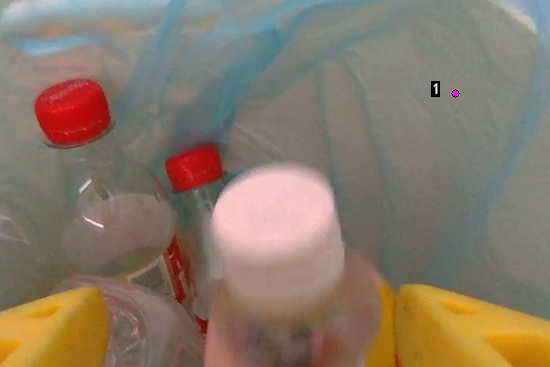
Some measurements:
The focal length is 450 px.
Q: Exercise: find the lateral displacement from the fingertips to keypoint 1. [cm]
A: Estimate: 5.6 cm to the right.
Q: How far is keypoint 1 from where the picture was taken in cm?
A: I'd say 12.2 cm.
